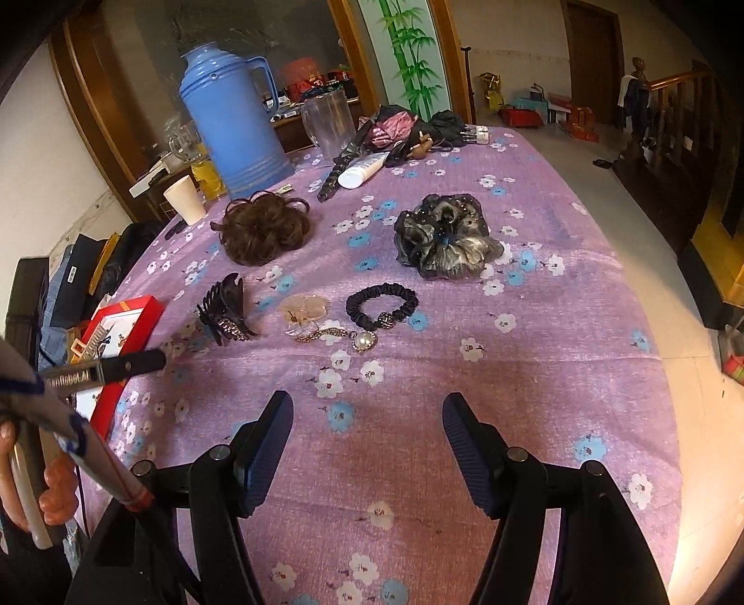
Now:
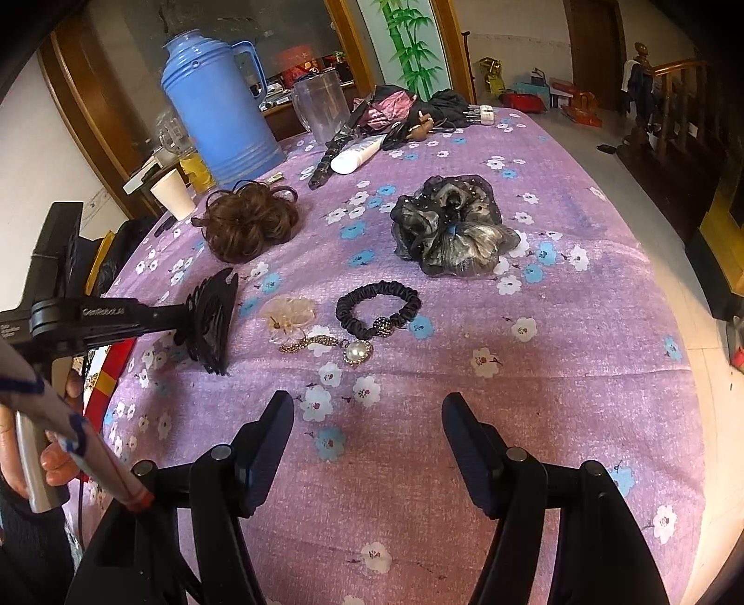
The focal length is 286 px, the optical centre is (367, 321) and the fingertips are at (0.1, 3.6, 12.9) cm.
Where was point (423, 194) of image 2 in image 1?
[422, 210]
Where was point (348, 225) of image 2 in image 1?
[355, 235]
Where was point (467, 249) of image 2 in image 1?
[457, 257]
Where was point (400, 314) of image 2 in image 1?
[400, 310]
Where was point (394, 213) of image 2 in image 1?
[396, 226]
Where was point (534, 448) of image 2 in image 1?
[514, 419]
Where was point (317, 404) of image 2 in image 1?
[329, 384]
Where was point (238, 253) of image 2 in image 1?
[255, 257]
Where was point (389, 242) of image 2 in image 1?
[391, 251]
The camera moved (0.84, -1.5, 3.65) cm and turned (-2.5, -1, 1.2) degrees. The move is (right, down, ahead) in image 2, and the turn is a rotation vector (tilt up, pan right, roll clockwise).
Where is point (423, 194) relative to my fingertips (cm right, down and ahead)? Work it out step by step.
In image 1: (422, 210)
Lens distortion: small
With the camera's turn undone = (422, 210) rotated by (2.5, 1, -1.2) degrees = (426, 194)
Shift in x = 426 - 423 = 3 px, too small to triangulate
Depth ≈ 21.3 cm
Right of the camera ≈ 4.6 cm
Down from the camera ≈ -10.3 cm
Offset = (right, down, depth) - fingertips = (4.6, -10.3, 21.3) - (0.1, 3.6, 12.9) = (4.5, -13.9, 8.4) cm
Is that point where the fingertips would close? no
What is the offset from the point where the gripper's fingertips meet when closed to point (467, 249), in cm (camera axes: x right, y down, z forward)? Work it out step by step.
In image 1: (457, 257)
Lens distortion: small
With the camera's turn undone = (457, 257) rotated by (2.5, 1, -1.2) degrees = (462, 241)
Shift in y = 241 - 249 = -8 px, too small to triangulate
Depth ≈ 18.7 cm
Right of the camera ≈ 7.0 cm
Down from the camera ≈ -5.0 cm
Offset = (right, down, depth) - fingertips = (7.0, -5.0, 18.7) - (0.1, 3.6, 12.9) = (6.9, -8.6, 5.8) cm
Is that point where the fingertips would close? no
